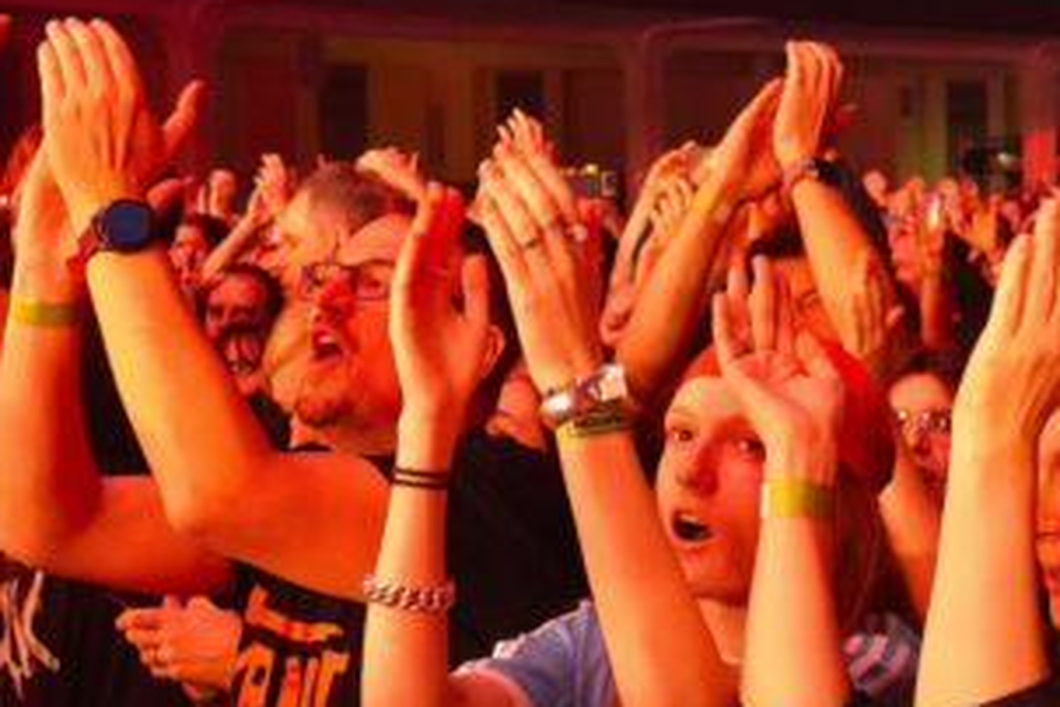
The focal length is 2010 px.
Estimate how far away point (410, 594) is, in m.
1.432
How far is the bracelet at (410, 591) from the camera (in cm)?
144.0
